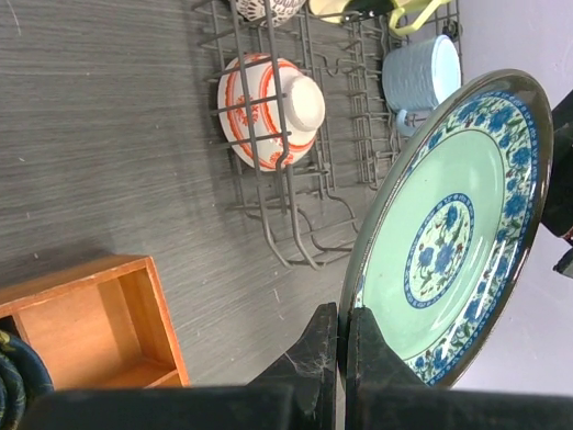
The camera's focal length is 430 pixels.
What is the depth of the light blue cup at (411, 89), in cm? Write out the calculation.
Actual span ~ 11.7 cm
Opposite edges: (385, 98), (460, 73)
Span in pixels = sqrt((460 - 385)**2 + (98 - 73)**2) = 79 px
Depth = focal length * actual span / span in pixels = 430 * 11.7 / 79 = 63.7 cm
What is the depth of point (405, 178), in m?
0.132
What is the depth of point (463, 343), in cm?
22.9
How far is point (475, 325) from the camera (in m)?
0.233
